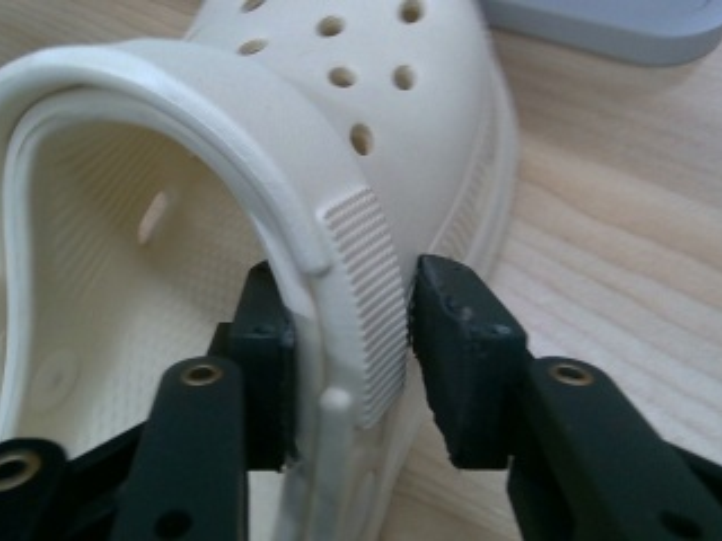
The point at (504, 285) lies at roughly 15.8 centimeters from the camera.
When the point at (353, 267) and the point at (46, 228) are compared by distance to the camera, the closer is the point at (353, 267).
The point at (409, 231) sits 10.0 centimeters from the camera.
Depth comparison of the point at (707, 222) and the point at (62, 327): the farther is the point at (707, 222).
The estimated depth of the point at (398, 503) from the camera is 13.8 centimeters.
